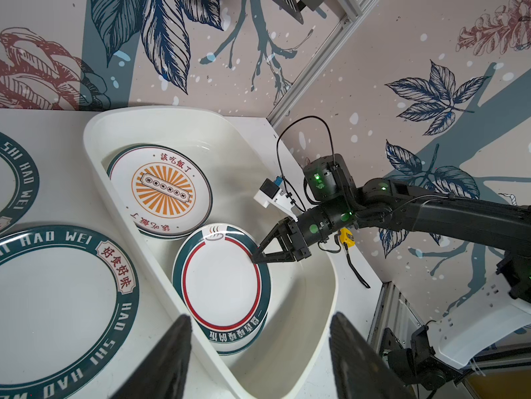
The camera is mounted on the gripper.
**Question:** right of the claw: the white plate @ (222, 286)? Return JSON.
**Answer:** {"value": false}

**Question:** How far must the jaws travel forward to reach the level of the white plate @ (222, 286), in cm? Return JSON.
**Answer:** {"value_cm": 21.8}

